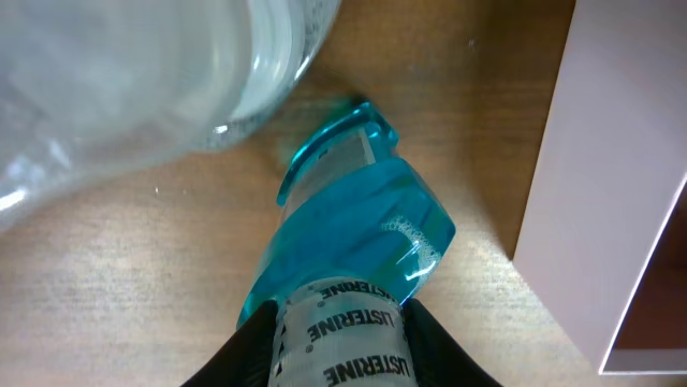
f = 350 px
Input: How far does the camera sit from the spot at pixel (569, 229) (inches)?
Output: about 7.6 inches
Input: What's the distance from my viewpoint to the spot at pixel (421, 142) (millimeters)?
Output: about 219 millimeters
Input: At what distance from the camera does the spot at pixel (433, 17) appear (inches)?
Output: about 7.5 inches
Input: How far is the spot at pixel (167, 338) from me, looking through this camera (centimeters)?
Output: about 28.1 centimeters
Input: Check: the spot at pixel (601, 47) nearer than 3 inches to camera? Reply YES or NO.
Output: NO
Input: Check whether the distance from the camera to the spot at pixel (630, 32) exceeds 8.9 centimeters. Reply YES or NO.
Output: YES
